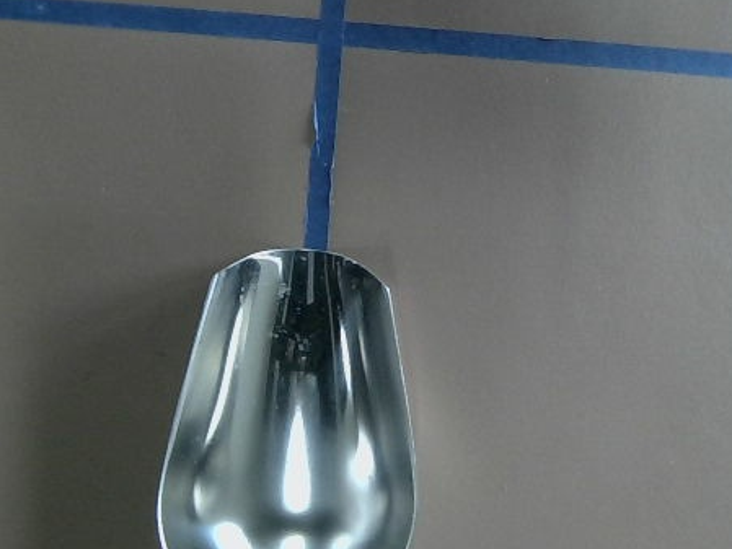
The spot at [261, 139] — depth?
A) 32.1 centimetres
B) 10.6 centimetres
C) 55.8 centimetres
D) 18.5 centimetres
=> A
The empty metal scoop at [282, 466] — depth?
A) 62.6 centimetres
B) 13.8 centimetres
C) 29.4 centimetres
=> C
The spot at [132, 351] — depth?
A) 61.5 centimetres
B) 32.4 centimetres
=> B
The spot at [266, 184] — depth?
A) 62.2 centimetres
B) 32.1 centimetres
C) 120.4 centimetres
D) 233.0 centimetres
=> B
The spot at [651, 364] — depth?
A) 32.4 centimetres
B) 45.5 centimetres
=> A
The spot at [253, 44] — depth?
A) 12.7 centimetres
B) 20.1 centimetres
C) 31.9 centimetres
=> C
